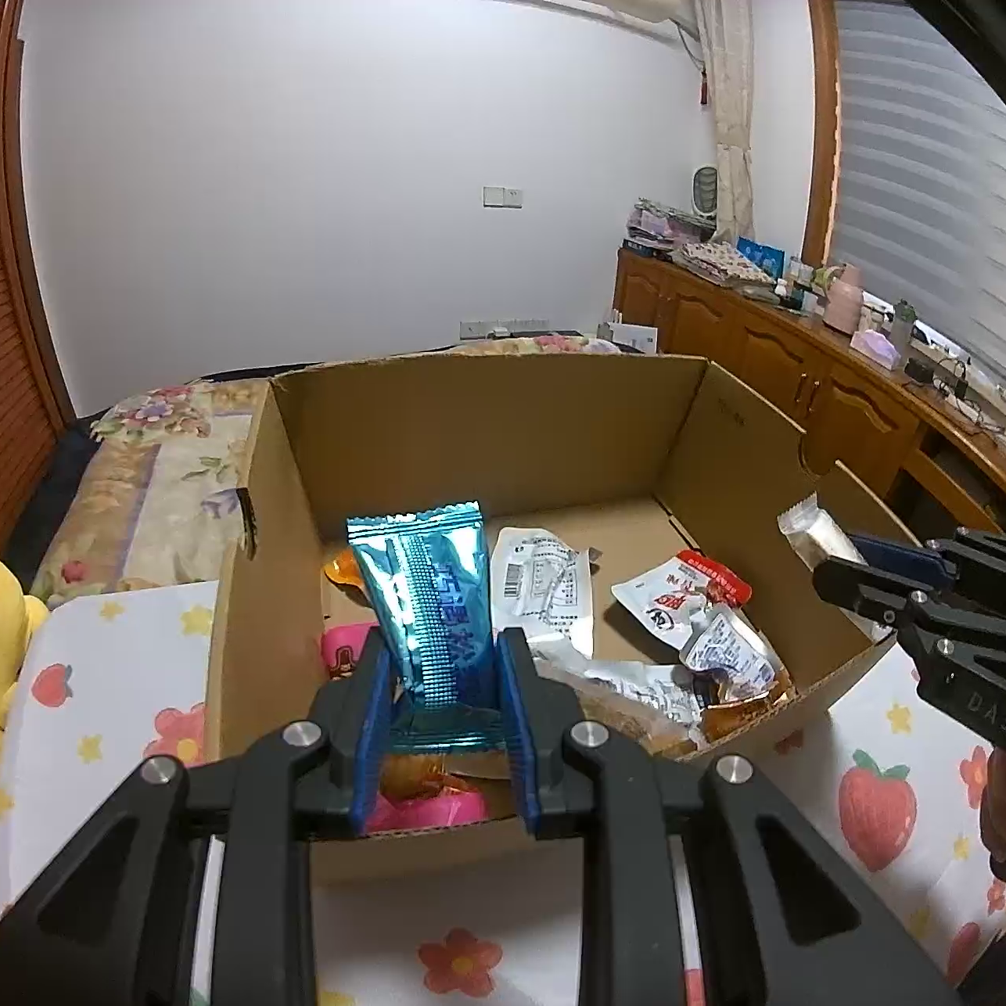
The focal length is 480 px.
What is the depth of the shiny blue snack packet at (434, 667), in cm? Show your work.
Real size ~ 6.3 cm
Edges: (413, 513), (446, 751)
Size in the image = sqrt((446 - 413)**2 + (751 - 513)**2) = 240 px
Distance from the camera = focal length * real size / size in the image = 480 * 6.3 / 240 = 12.6 cm
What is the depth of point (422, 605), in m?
0.115
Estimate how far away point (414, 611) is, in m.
0.114
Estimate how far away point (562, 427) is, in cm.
31.6
